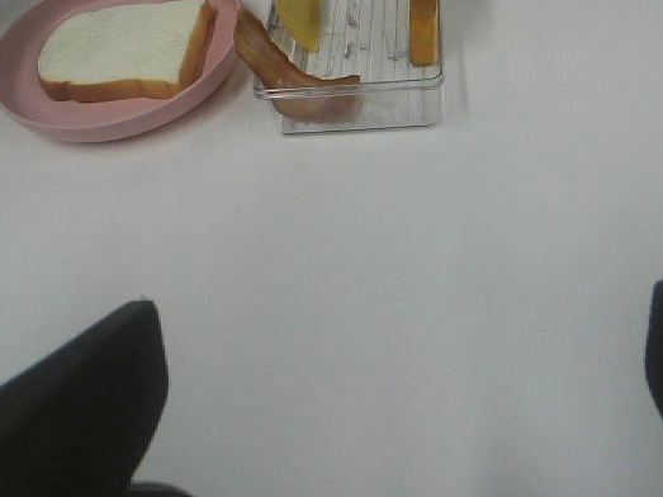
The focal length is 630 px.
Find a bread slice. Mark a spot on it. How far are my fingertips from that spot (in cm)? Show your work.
Where the fingertips would meet: pixel (396, 333), depth ≈ 12.0 cm
Bread slice: pixel (121, 52), depth ≈ 50.9 cm
Ahead = object depth - fingertip depth = 50.9 - 12.0 = 38.9 cm
Right of the fingertips ≈ -21.9 cm
Down from the fingertips ≈ -12.4 cm
Total distance = sqrt(ahead^2 + right^2 + down^2) = sqrt(38.9^2 + (-21.9)^2 + (-12.4)^2) = 46.3 cm
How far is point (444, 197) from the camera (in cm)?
42.3
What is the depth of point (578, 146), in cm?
43.8
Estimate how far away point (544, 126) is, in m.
0.45
